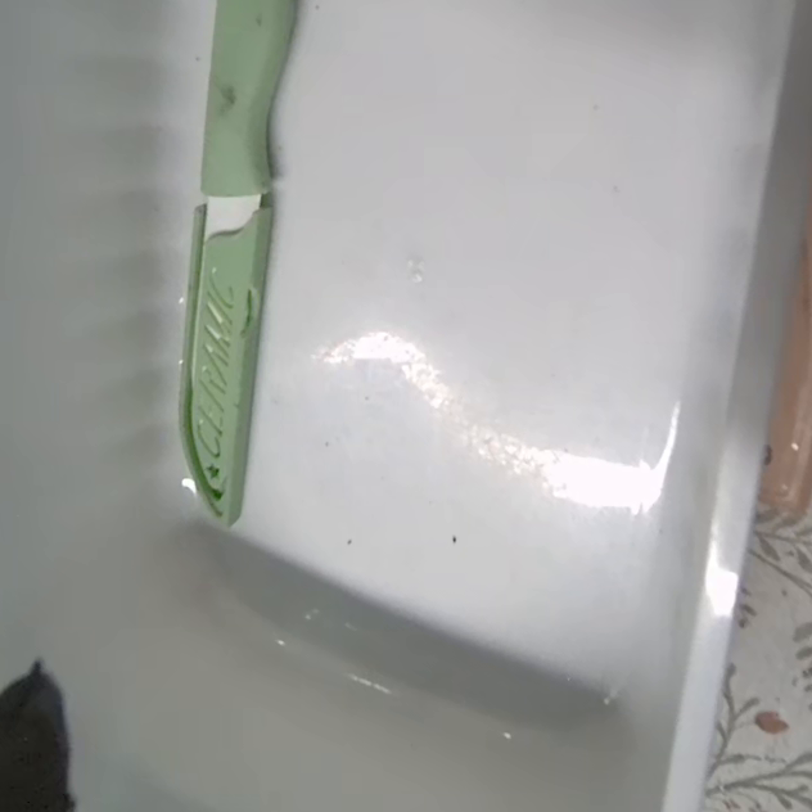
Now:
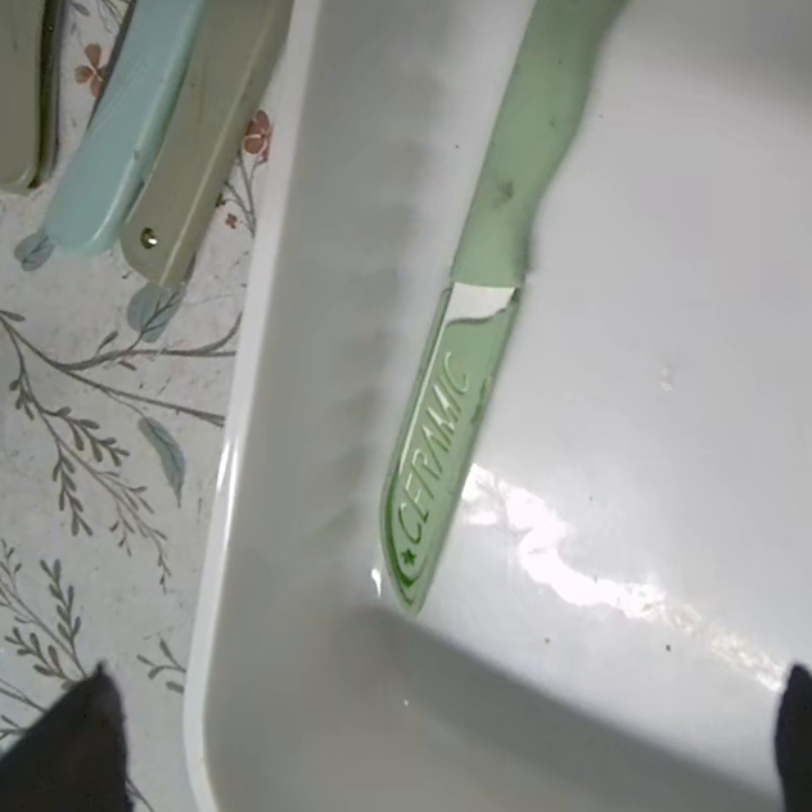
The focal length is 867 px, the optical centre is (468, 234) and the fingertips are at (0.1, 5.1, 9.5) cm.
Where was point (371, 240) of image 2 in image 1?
[112, 164]
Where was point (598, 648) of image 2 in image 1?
[393, 544]
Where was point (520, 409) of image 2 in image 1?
[292, 314]
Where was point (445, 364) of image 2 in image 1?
[212, 278]
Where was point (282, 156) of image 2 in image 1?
out of view
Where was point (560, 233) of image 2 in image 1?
[298, 133]
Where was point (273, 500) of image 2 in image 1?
[33, 441]
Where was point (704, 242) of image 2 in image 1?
[429, 121]
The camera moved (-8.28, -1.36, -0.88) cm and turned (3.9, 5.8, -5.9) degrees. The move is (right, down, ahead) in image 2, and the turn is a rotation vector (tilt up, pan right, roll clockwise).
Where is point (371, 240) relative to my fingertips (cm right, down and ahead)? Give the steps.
In image 1: (112, 164)
Lens distortion: small
Without the rotation = (112, 164) rotated by (-3.9, -5.8, 5.9) degrees = (13, 179)
Parallax in x = 13 - 371 = -358 px
Pixels from centre = 13 - 468 = -455 px
Depth = (focal length · move right - pixels from centre · move ahead) / parallax = (867 · (-8.28) - (-455) · (-0.88)) / (-358) = (-7178.76 - 400.4) / (-358) = -7579.16 / (-358) = 21.2 cm
Right of the camera = (x - centre x) · depth / focal length = (371 - 468) · 21.2 / 867 = -2.4 cm
Down from the camera = (y - centre y) · depth / focal length = (240 - 234) · 21.2 / 867 = 0.1 cm
From the fingertips = (right, down, depth) - fingertips = (-2.4, 0.1, 21.2) - (0.1, 5.1, 9.5) = (-2.5, -5.0, 11.7) cm
Between the fingers? no
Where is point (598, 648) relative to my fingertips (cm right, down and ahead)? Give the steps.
In image 1: (393, 544)
Lens distortion: small
Without the rotation = (393, 544) rotated by (-3.9, -5.8, 5.9) degrees = (264, 603)
Parallax in x = 264 - 598 = -334 px
Pixels from centre = 264 - 468 = -204 px
Depth = (focal length · move right - pixels from centre · move ahead) / parallax = (867 · (-8.28) - (-204) · (-0.88)) / (-334) = (-7178.76 - 179.52) / (-334) = -7358.28 / (-334) = 22.0 cm
Right of the camera ≈ 3.3 cm
Down from the camera ≈ 9.8 cm
From the fingertips = (right, down, depth) - fingertips = (3.3, 9.8, 22.0) - (0.1, 5.1, 9.5) = (3.2, 4.7, 12.5) cm
Between the fingers? no
